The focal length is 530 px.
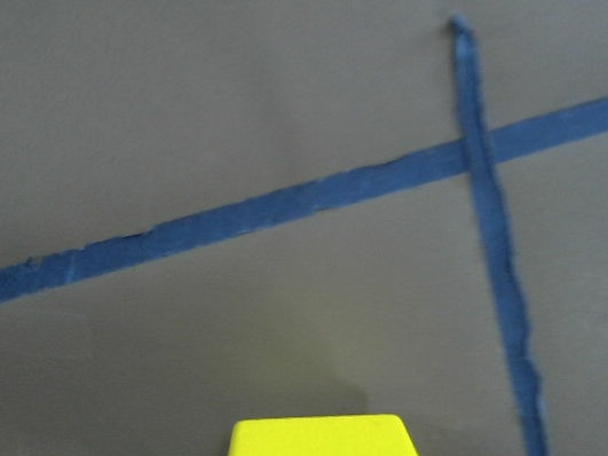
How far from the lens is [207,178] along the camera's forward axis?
157 millimetres

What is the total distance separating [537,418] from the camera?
0.561 feet

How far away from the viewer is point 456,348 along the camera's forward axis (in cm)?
16.7

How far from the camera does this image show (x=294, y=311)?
16.3cm

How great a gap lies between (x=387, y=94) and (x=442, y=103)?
0.02m

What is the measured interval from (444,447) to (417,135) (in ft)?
0.32

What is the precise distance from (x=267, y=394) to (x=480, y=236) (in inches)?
3.21

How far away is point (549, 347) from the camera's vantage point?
6.63 inches

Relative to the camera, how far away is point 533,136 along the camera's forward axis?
16.1cm

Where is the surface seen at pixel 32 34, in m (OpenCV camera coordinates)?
(-0.078, -0.055, 0.150)

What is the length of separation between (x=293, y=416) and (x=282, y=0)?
125mm

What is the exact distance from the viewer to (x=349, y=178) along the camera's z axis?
6.27 inches

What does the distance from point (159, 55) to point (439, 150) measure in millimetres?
86

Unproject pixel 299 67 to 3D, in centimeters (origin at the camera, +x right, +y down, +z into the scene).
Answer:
(-0.1, -4.7, 15.5)

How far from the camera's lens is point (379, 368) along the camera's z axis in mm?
167

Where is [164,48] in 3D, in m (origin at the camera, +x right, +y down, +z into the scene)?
(-0.040, -0.051, 0.152)

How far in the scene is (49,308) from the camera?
160mm
